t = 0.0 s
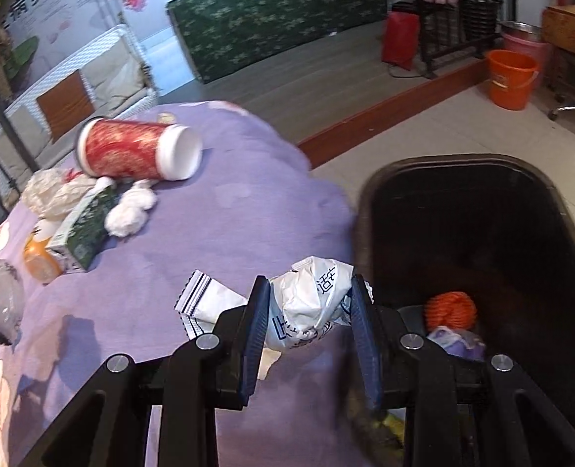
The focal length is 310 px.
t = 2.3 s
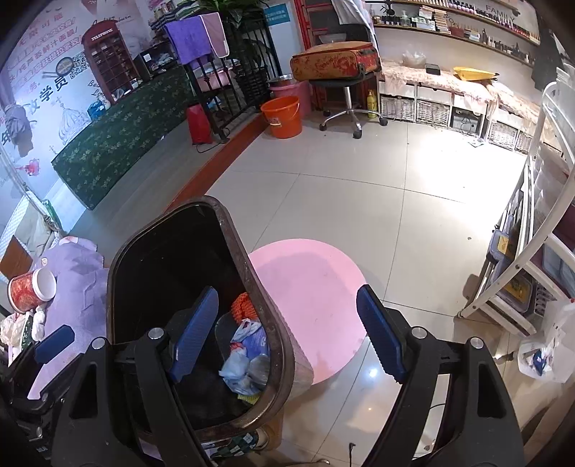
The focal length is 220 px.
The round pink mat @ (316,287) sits 506 millimeters from the camera.
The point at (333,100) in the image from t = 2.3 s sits 1621 millimeters from the camera.
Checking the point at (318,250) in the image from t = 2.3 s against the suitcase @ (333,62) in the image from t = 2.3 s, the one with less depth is the point at (318,250) in the image from t = 2.3 s.
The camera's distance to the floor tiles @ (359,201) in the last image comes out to 1020 millimeters.
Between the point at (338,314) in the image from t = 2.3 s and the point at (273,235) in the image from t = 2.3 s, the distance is 616 millimeters.
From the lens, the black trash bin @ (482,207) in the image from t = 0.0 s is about 304 millimeters away.
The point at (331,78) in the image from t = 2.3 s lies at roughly 1093 millimeters from the camera.
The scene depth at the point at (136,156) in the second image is 1922 millimeters.
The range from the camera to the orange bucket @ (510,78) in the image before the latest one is 1061 millimeters.
